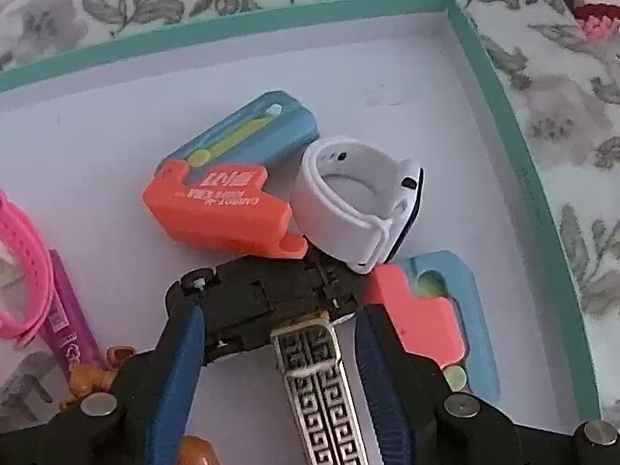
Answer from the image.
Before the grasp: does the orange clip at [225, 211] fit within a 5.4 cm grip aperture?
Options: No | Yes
Yes
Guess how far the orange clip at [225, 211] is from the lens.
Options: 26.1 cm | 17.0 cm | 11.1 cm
17.0 cm
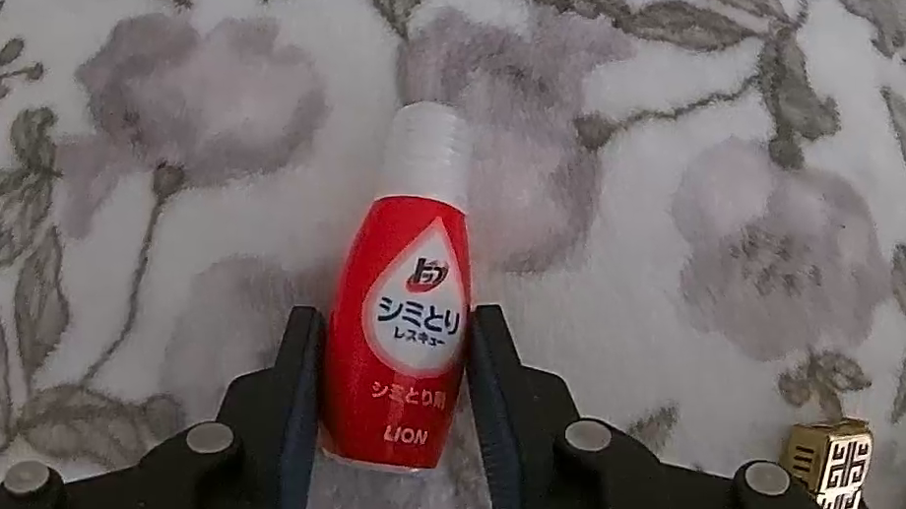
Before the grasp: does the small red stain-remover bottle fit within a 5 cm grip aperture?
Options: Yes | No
Yes
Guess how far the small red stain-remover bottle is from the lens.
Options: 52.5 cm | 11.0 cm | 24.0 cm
11.0 cm
